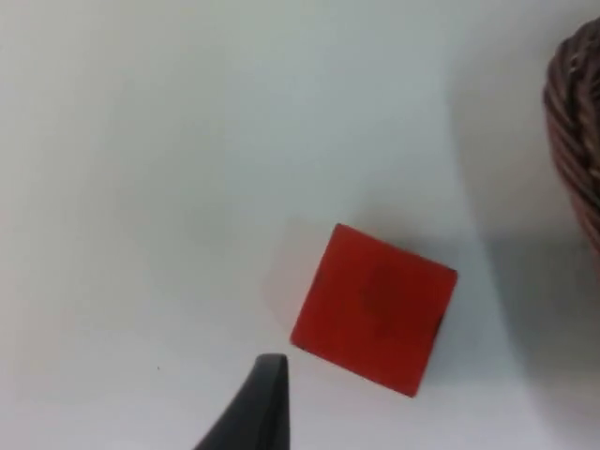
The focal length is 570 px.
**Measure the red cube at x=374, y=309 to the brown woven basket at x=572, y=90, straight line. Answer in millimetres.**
Approximately 106 millimetres.

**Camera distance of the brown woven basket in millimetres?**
209 millimetres.

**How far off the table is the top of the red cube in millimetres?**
It reaches 48 millimetres.

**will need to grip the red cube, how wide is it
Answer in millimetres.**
Just about 48 millimetres.

